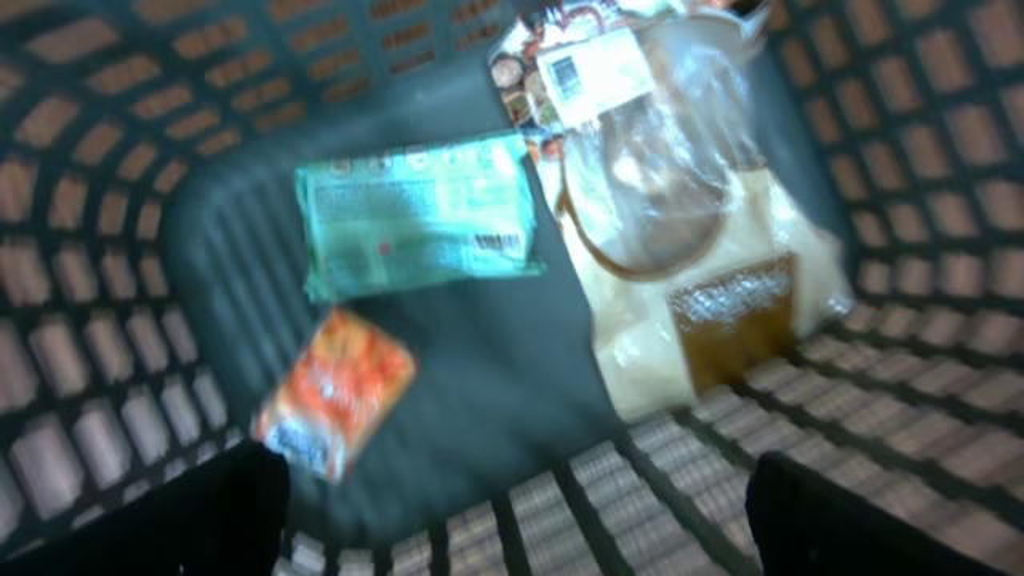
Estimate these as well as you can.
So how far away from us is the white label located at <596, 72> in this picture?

268 mm

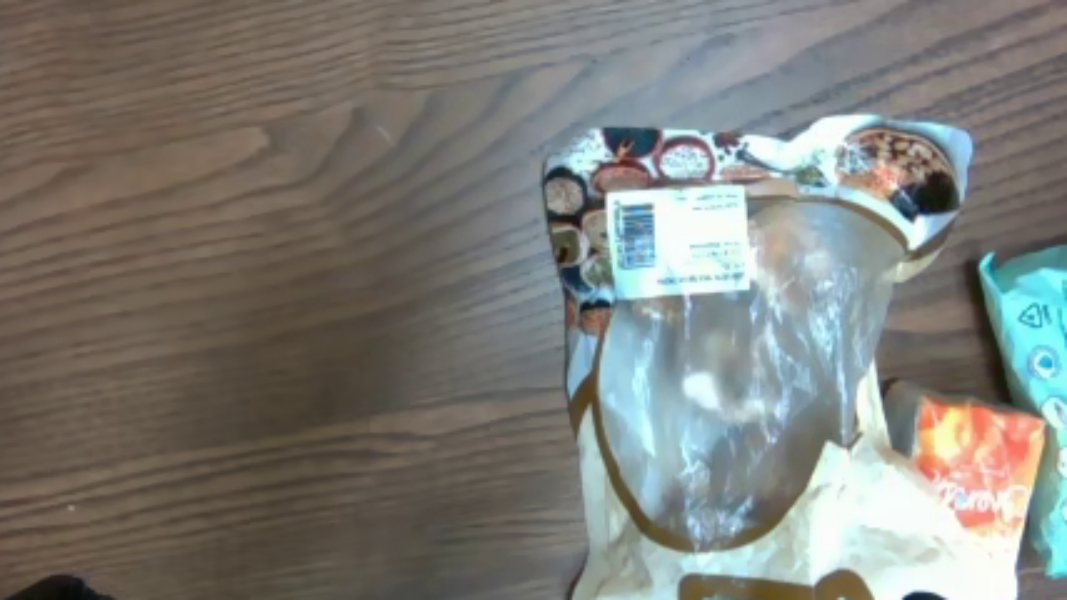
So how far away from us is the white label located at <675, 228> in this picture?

286 mm

